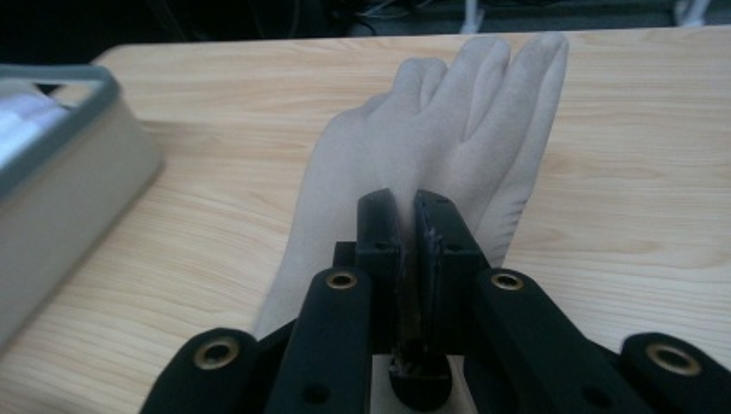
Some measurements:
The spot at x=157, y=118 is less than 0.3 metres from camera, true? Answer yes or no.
no
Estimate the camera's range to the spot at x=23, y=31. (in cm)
88.3 centimetres
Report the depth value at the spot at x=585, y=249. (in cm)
21.8 centimetres
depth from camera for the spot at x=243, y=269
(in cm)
25.3 centimetres
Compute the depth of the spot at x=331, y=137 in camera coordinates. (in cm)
17.6 centimetres
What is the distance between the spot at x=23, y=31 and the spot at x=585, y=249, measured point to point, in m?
1.230 metres
